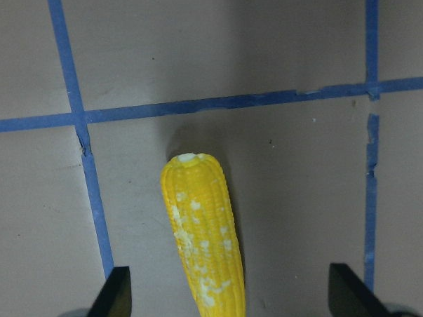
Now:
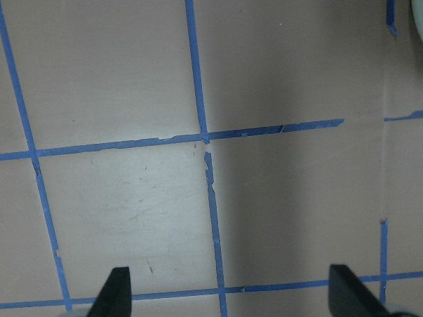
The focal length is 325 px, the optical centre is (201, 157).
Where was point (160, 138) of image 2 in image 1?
[299, 91]
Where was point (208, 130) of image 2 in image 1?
[379, 78]
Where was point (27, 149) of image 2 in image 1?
[67, 110]
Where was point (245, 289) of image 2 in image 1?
out of view
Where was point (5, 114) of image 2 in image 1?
[31, 46]
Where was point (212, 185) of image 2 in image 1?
[372, 169]
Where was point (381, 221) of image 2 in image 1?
out of view
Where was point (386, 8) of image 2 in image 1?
out of view
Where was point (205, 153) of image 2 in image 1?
[370, 116]
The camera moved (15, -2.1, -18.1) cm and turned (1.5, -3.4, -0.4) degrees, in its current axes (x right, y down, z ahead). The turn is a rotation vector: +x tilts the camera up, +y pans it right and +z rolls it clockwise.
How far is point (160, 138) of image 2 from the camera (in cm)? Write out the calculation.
Match in image 1: (299, 91)
Lens distortion: small
Corrected for the turn = (299, 91) rotated by (-1.5, 3.4, 0.4) degrees = (320, 99)
Disparity in x = 320 - 160 = 160 px
Pixels from centre = 320 - 201 = 119 px
Depth = (focal length * move right - pixels from centre * move ahead) / disparity = (325 * 15 - 119 * (-18.1)) / 160 = (4875 - (-2153.9)) / 160 = 7028.9 / 160 = 43.9 cm
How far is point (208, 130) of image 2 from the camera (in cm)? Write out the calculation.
Match in image 1: (379, 78)
Lens distortion: small
Corrected for the turn = (379, 78) rotated by (-1.5, 3.4, 0.4) degrees = (404, 86)
Disparity in x = 404 - 208 = 196 px
Pixels from centre = 404 - 201 = 203 px
Depth = (focal length * move right - pixels from centre * move ahead) / disparity = (325 * 15 - 203 * (-18.1)) / 196 = (4875 - (-3674.3)) / 196 = 8549.3 / 196 = 43.6 cm
